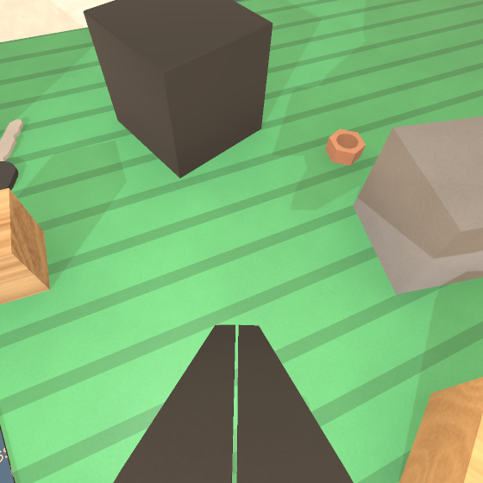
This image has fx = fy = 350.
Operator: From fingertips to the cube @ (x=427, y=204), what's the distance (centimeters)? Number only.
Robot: 7
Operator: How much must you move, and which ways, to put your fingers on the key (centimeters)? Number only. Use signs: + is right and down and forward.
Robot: [-11, -4, 9]
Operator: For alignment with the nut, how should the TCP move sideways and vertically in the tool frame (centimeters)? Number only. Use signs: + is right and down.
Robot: [6, -5]
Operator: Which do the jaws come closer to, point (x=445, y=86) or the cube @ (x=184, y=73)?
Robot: cube @ (x=184, y=73)
